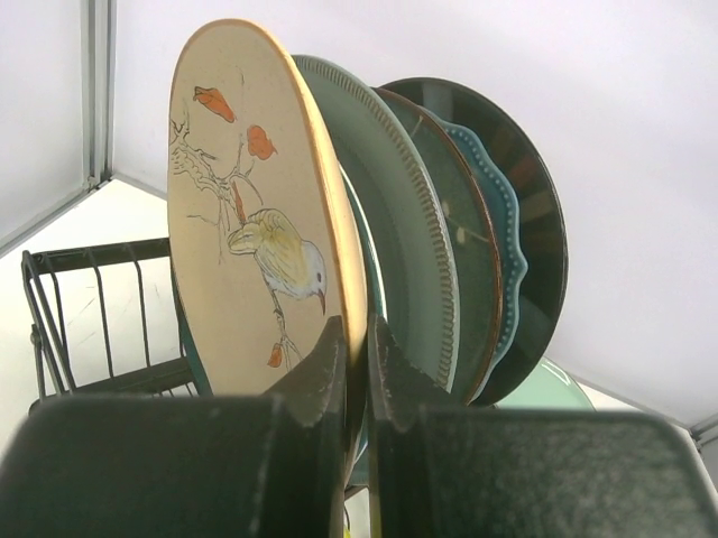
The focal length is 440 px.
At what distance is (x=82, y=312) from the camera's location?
1.688 ft

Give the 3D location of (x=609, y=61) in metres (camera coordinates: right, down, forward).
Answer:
(0.301, -0.258, 0.522)

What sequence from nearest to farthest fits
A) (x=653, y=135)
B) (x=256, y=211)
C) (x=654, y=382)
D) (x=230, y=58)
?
(x=230, y=58) < (x=256, y=211) < (x=653, y=135) < (x=654, y=382)

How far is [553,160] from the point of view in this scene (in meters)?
0.601

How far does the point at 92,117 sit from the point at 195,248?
1.828 ft

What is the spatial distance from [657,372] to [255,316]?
849 mm

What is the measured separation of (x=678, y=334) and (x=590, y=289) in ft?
0.596

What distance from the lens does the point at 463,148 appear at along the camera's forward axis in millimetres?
244

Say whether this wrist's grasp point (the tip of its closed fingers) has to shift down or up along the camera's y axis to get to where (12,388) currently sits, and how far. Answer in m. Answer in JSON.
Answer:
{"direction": "down", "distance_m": 0.095}

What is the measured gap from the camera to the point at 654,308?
2.340 ft

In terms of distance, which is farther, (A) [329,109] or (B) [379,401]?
(A) [329,109]

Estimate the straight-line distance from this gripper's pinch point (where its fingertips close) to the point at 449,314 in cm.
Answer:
3.7

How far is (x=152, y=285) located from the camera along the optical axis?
0.582m

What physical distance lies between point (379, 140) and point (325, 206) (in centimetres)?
6.1

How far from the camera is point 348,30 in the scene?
21.62 inches

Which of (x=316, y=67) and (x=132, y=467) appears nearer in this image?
(x=132, y=467)

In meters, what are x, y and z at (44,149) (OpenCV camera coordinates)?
(-0.438, -0.173, 0.600)

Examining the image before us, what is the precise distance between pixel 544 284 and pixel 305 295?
5.44 inches

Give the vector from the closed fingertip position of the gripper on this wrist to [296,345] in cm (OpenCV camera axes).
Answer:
(-2.5, 1.2, 2.9)

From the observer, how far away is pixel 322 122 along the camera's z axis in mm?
130

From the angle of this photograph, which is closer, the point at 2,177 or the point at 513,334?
the point at 513,334

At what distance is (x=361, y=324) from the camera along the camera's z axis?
12.5cm

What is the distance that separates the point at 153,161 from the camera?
2.329 ft

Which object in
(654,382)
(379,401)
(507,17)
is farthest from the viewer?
(654,382)

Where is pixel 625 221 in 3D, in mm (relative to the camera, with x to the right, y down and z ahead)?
(388, -78, 634)

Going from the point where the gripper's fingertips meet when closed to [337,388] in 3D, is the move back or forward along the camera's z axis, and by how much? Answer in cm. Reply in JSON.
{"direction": "back", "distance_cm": 6.4}

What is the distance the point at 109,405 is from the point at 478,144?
0.780ft
